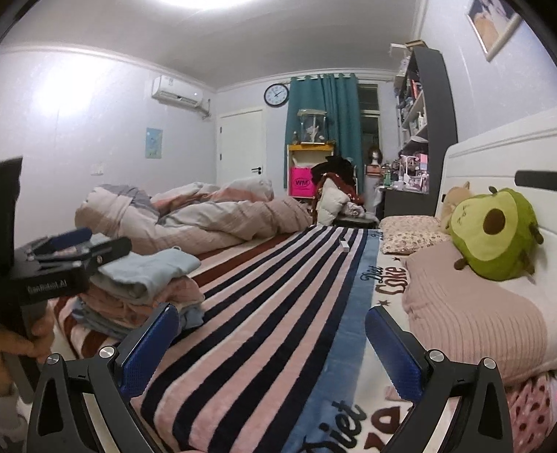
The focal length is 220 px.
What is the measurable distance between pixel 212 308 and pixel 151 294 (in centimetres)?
24.0

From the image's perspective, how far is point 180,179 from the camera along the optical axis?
10.265 feet

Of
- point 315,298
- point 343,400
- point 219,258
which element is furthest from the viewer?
point 219,258

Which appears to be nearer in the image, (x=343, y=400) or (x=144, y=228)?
(x=343, y=400)

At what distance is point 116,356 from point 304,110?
3201 mm

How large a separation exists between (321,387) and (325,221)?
194.3cm

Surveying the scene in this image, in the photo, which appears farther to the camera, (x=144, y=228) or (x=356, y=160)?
(x=356, y=160)

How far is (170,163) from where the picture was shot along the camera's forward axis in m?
2.90

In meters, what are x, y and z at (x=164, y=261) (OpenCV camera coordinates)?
(-0.214, 0.063, 0.381)

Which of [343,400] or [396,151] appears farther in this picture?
[396,151]

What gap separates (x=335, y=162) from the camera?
229.5 centimetres

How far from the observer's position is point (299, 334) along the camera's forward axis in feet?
1.41

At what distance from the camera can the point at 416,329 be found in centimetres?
36.6

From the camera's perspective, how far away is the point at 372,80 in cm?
263.1

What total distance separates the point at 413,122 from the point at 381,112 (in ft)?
3.23

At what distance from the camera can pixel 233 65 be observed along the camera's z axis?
273.7 centimetres

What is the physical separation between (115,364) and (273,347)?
1.241 feet

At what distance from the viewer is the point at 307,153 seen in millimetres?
3089

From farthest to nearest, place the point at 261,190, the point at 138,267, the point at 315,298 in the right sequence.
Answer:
the point at 261,190 > the point at 315,298 > the point at 138,267

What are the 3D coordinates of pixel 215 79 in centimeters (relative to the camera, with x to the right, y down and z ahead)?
(-104.3, -253.7, 313.2)

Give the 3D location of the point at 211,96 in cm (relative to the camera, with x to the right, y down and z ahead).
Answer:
(-118.7, -240.2, 347.7)

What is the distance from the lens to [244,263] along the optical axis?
0.84 metres

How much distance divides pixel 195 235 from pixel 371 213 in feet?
6.41
